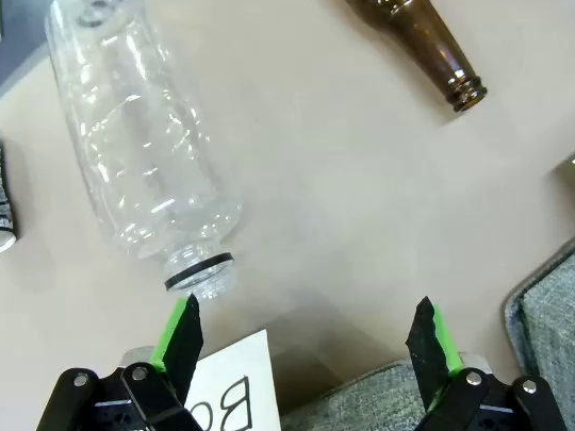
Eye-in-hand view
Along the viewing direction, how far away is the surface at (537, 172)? 22cm, roughly.
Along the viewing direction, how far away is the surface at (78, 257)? 26cm, roughly.
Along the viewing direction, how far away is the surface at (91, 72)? 20cm, roughly.
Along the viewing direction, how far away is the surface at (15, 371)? 27cm, roughly.
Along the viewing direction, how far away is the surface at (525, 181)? 22cm, roughly.
